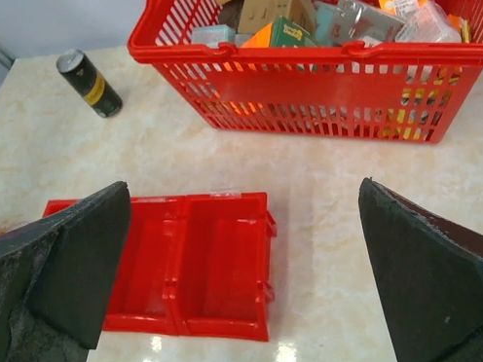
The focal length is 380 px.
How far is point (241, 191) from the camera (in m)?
0.620
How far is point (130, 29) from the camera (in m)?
0.881
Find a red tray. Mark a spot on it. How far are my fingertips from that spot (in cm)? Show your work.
Where the fingertips would meet: pixel (245, 187), depth: about 14.9 cm
Red tray: pixel (193, 273), depth: about 50.9 cm
Ahead = object depth - fingertip depth = 50.9 - 14.9 = 36.0 cm
Right of the fingertips: about -7.9 cm
Down from the fingertips: about 16.5 cm
Straight-line distance = sqrt(ahead^2 + right^2 + down^2) = sqrt(36.0^2 + (-7.9)^2 + 16.5^2) = 40.4 cm
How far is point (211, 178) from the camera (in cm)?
64.7
